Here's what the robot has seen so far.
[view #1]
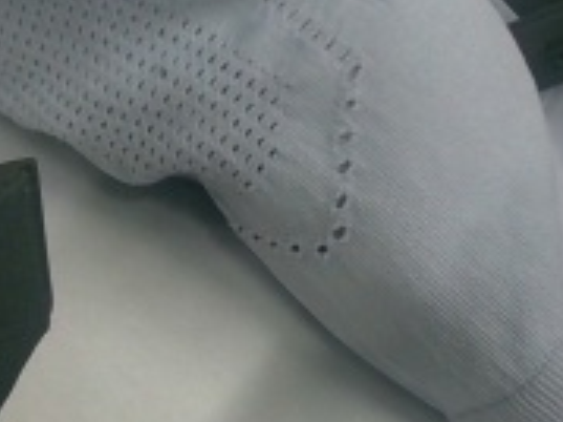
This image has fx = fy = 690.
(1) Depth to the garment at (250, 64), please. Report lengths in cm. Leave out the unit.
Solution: 15.0
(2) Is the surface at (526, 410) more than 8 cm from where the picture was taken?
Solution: Yes
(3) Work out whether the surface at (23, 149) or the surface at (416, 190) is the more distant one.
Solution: surface at (23, 149)
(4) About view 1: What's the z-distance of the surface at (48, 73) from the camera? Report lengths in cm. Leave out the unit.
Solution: 16.1
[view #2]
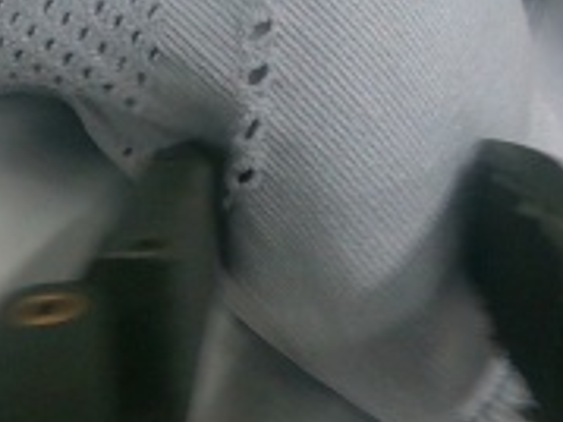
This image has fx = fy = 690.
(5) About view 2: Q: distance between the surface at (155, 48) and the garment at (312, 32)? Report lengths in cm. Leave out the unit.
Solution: 2.9
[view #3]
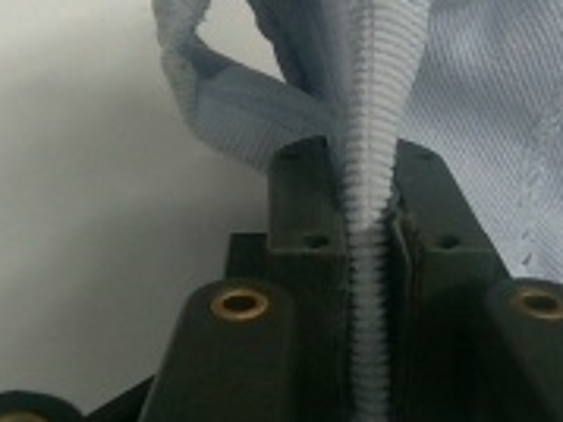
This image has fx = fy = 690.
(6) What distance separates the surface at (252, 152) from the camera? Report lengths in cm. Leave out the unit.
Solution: 13.1
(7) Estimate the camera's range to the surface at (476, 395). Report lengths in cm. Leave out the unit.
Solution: 7.8
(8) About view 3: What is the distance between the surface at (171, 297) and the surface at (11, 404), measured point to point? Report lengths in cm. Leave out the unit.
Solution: 11.8
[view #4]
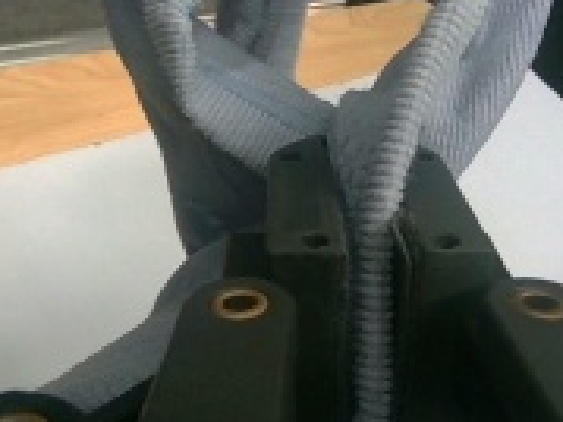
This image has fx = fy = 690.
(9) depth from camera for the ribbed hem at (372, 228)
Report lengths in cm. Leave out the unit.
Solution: 9.0
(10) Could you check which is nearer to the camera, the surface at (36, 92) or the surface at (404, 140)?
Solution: surface at (404, 140)
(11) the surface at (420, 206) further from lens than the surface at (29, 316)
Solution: No
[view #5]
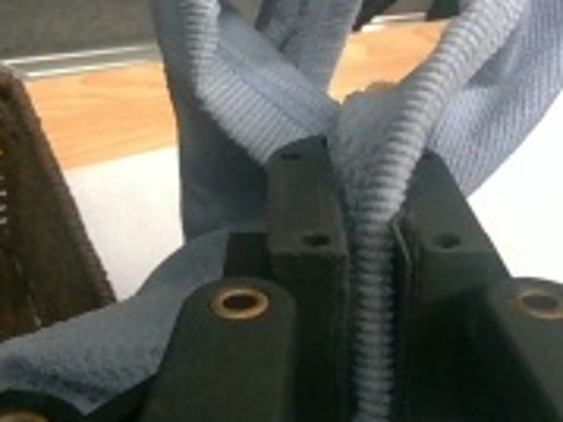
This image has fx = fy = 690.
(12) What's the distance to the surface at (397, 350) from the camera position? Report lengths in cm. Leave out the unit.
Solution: 8.7
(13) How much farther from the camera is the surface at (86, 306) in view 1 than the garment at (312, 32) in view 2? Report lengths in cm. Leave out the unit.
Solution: 7.5
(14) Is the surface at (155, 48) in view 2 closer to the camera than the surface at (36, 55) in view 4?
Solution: Yes
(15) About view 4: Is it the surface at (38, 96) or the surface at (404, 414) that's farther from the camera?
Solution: surface at (38, 96)
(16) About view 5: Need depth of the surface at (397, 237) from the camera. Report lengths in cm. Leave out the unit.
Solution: 8.7
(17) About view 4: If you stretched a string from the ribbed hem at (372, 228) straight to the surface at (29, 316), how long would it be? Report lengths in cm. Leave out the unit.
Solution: 28.7
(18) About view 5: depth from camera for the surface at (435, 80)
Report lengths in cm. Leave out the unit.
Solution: 9.4
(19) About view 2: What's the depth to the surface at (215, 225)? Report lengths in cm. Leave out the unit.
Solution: 9.8
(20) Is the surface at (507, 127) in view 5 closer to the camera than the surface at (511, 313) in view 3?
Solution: No
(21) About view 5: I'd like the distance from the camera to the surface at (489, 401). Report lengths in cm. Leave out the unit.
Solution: 7.2
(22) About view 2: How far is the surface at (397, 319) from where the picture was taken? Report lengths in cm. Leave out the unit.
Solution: 9.9
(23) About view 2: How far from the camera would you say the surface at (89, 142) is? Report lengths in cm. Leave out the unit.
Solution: 14.0
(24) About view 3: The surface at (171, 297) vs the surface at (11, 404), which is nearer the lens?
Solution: surface at (11, 404)
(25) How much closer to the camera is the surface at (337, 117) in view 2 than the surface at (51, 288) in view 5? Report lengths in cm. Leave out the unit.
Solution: 20.9
